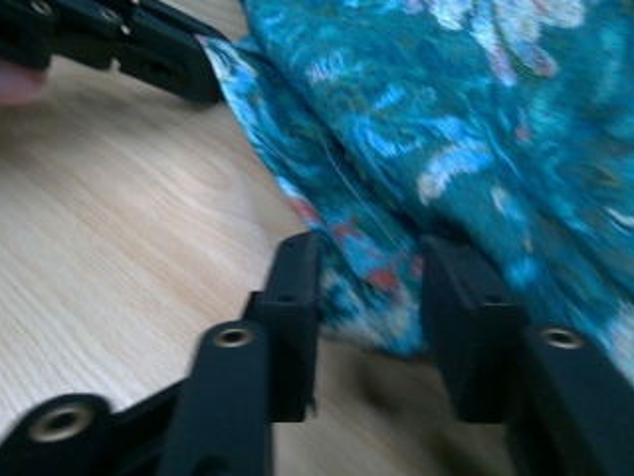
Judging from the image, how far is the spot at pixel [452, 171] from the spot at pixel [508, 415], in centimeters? 5.0
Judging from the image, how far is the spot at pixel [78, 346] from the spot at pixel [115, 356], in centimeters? 1.3
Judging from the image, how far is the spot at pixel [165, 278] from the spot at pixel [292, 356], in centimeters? 8.6
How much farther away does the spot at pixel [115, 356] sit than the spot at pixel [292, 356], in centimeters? 5.9
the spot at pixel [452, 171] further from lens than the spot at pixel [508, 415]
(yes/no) Yes
